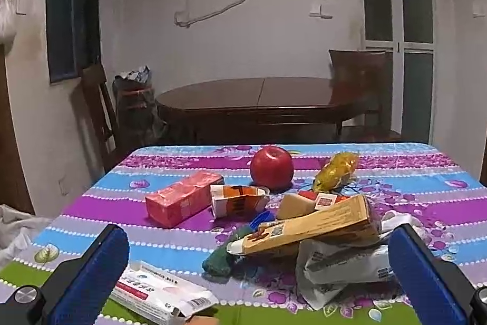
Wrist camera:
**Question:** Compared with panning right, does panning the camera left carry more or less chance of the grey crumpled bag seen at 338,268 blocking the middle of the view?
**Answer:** less

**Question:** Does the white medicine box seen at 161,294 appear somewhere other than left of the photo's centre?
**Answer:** no

